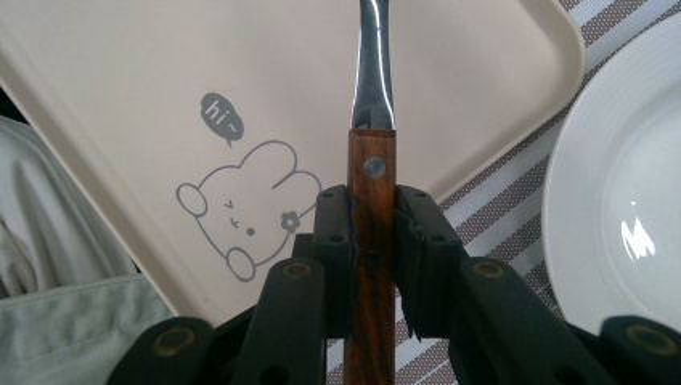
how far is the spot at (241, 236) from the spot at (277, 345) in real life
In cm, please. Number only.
16.0
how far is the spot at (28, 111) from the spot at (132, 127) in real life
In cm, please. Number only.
5.7
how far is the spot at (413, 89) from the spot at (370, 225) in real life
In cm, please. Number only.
13.2
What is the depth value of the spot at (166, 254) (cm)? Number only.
20.5
